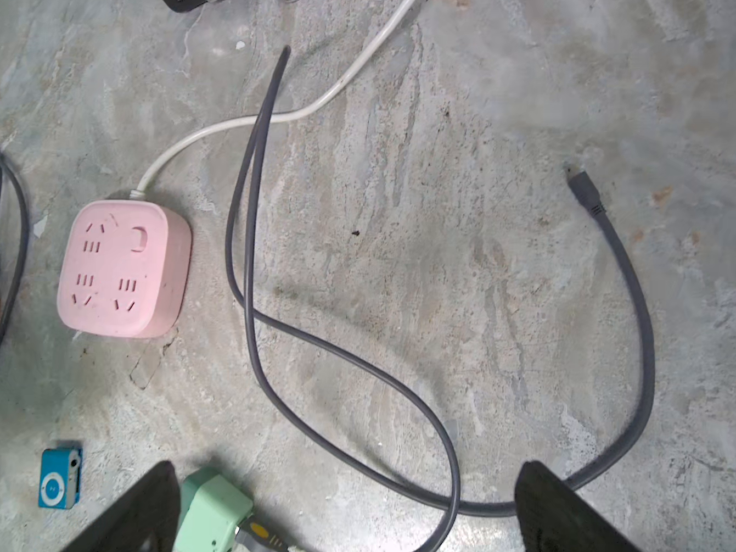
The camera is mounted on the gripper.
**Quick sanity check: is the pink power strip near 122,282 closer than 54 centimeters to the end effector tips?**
yes

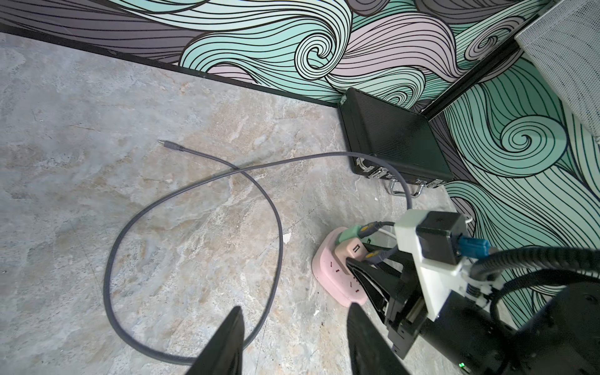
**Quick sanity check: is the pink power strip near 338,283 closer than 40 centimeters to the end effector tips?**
yes

